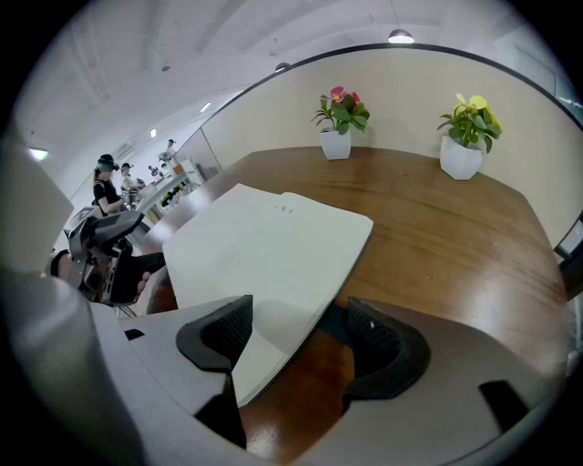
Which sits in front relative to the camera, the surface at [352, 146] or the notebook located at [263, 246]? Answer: The notebook located at [263, 246]
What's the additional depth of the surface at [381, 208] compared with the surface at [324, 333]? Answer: 7.2 centimeters
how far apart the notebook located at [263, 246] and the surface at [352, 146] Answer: 36.9 centimeters
